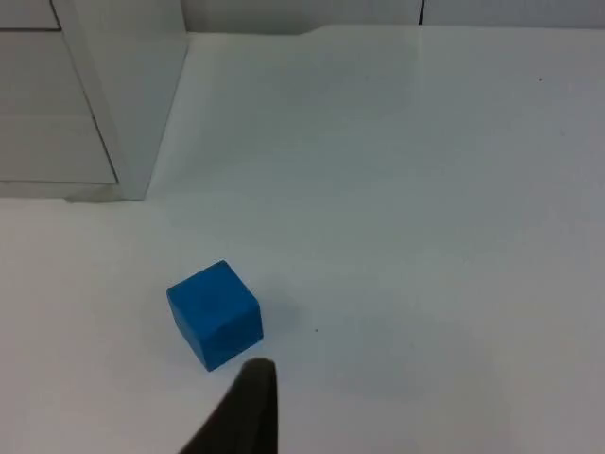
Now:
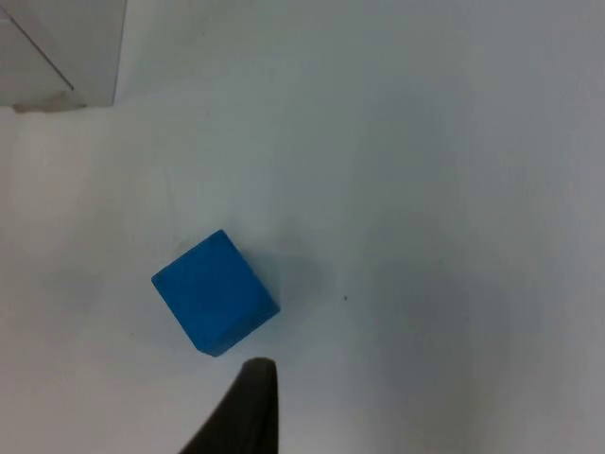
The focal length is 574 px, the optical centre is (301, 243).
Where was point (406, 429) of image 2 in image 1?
[366, 429]
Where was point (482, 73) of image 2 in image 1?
[417, 188]
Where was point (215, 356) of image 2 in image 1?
[208, 369]
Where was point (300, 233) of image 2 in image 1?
[282, 285]
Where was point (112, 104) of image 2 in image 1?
[143, 199]
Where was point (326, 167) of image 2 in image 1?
[303, 242]
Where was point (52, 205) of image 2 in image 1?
[85, 264]
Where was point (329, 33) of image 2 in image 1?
[307, 162]
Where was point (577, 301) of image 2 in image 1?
[498, 334]
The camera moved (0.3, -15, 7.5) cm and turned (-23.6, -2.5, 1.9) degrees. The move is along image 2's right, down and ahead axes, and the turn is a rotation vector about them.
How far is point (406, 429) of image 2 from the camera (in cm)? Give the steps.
Match in image 1: (366, 429)
Lens distortion: small
With the camera's turn undone = (366, 429) rotated by (23.6, 2.5, -1.9) degrees = (390, 184)
Parallax in y = 184 - 429 = -245 px
Pixels from centre = 184 - 243 = -59 px
Depth = (focal length * move down - pixels from centre * move ahead) / parallax = (574 * (-15) - (-59) * 7.5) / (-245) = (-8610 - (-442.5)) / (-245) = -8167.5 / (-245) = 33.3 cm
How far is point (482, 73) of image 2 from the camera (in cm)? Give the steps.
Match in image 1: (417, 188)
Lens distortion: small
With the camera's turn undone = (417, 188) rotated by (23.6, 2.5, -1.9) degrees = (456, -84)
Parallax in y = -84 - 73 = -157 px
Pixels from centre = -84 - 243 = -327 px
Depth = (focal length * move down - pixels from centre * move ahead) / parallax = (574 * (-15) - (-327) * 7.5) / (-157) = (-8610 - (-2452.5)) / (-157) = -6157.5 / (-157) = 39.2 cm
